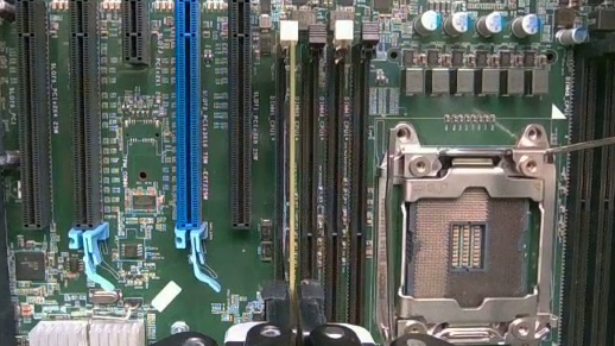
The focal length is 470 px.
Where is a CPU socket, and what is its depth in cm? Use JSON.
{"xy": [471, 240], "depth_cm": 19.8}
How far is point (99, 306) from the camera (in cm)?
19.7
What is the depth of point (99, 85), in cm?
19.0
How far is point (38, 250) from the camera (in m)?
0.194
